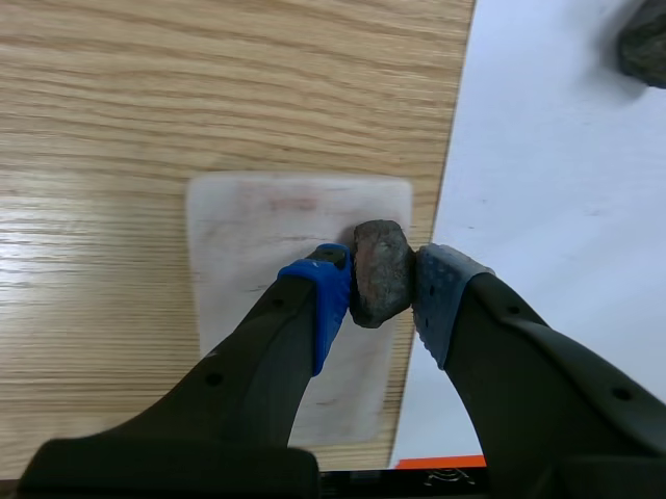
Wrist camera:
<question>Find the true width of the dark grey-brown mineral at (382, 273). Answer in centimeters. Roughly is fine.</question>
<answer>2 centimeters</answer>
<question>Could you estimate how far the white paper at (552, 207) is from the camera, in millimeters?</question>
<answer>131 millimeters</answer>
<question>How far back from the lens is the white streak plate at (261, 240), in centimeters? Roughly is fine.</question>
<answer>12 centimeters</answer>
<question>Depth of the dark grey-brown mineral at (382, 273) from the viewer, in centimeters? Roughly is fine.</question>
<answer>13 centimeters</answer>
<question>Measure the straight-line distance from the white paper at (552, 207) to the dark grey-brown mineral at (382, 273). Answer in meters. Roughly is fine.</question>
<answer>0.06 meters</answer>
